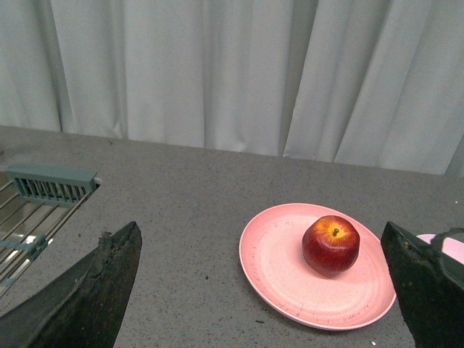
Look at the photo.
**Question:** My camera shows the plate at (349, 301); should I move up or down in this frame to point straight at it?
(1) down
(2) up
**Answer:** (1) down

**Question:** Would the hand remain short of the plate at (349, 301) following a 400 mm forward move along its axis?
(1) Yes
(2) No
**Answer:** (2) No

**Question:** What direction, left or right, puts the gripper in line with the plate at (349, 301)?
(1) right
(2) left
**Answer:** (1) right

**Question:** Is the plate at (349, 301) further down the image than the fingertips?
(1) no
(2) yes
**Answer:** (2) yes

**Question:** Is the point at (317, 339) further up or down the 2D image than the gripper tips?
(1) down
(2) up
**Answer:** (1) down

